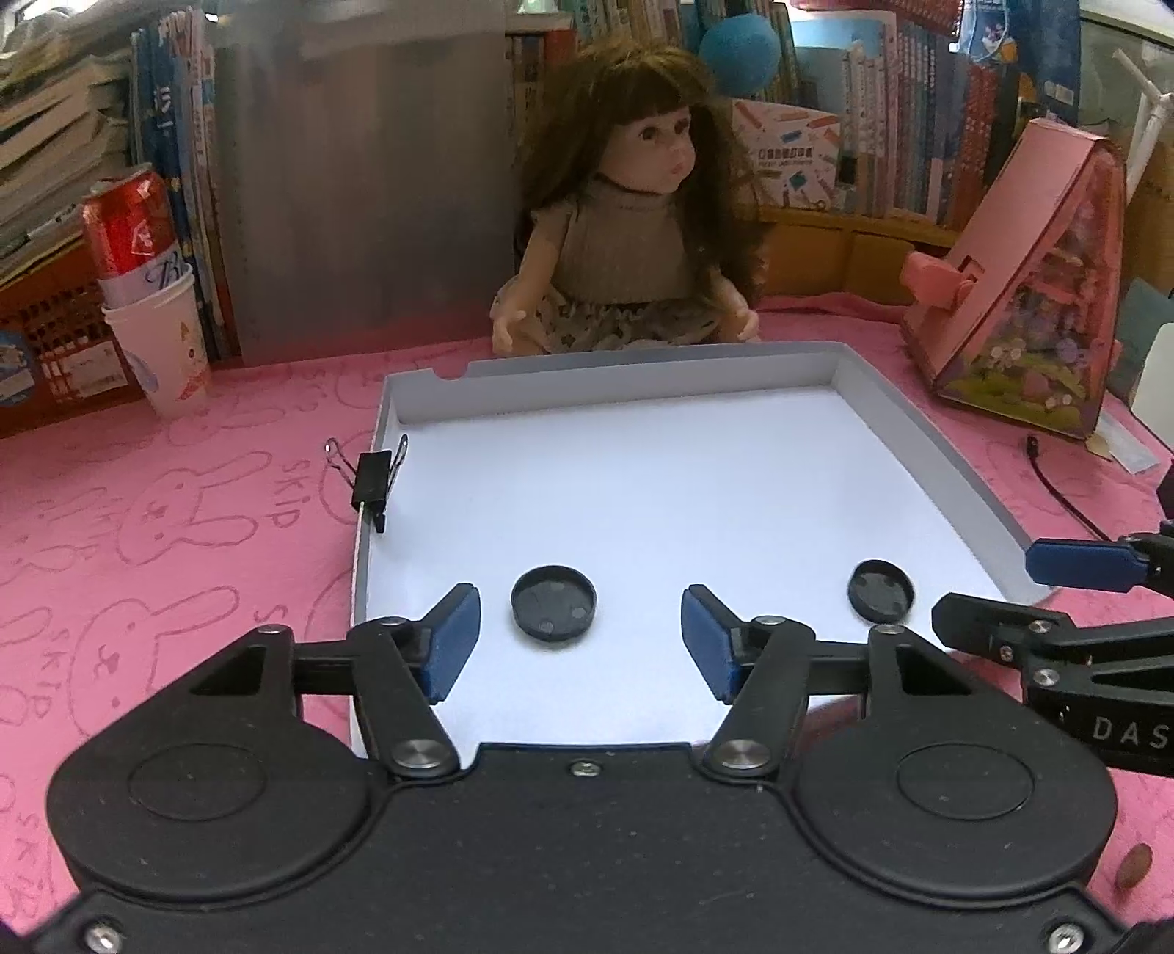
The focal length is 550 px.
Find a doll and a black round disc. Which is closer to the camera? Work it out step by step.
Doll: pixel (637, 253), depth ≈ 35.1 cm
Black round disc: pixel (552, 601), depth ≈ 21.7 cm
Compare the depths: 21.7 < 35.1
Closer: black round disc
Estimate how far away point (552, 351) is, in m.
0.381
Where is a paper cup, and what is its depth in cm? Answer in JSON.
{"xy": [161, 339], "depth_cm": 28.7}
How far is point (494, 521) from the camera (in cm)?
25.7
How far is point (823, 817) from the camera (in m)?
0.046
